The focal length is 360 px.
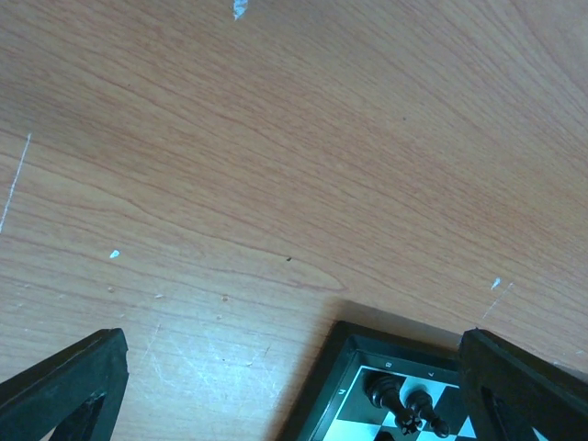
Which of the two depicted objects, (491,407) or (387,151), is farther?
(387,151)

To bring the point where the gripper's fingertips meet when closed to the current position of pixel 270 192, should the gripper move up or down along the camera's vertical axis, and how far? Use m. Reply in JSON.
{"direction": "up", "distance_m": 0.047}

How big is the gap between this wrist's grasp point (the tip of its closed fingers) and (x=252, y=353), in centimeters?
9.0

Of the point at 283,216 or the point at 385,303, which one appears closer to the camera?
the point at 283,216

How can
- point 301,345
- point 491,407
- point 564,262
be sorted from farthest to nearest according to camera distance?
point 564,262
point 301,345
point 491,407

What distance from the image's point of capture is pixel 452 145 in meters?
0.182

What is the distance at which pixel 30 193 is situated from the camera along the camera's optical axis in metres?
0.129

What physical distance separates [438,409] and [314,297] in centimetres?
10.9

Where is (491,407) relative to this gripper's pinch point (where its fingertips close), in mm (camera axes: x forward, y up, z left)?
(-14, -8, -45)

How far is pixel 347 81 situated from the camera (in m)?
0.155

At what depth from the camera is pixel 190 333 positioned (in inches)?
6.44

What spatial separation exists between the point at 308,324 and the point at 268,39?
0.133m

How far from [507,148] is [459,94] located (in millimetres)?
46

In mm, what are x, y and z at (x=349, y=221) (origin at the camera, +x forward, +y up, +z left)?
(174, 0, -29)

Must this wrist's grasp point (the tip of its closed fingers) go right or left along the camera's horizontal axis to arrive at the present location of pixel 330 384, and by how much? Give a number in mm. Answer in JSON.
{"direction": "right", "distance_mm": 19}

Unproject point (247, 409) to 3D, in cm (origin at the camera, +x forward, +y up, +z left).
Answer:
(18.6, -9.7, 2.2)

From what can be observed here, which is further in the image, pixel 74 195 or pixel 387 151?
pixel 387 151

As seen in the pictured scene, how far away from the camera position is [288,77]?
147mm

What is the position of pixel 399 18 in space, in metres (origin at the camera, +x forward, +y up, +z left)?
(0.155, 0.088, -0.047)

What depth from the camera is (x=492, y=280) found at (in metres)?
0.218

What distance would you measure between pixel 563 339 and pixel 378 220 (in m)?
0.194

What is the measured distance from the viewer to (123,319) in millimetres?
152

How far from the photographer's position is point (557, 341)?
0.844 feet

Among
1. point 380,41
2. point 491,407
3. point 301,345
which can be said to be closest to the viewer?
point 491,407

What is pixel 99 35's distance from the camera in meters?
0.122

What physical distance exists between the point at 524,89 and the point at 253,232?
0.524 ft
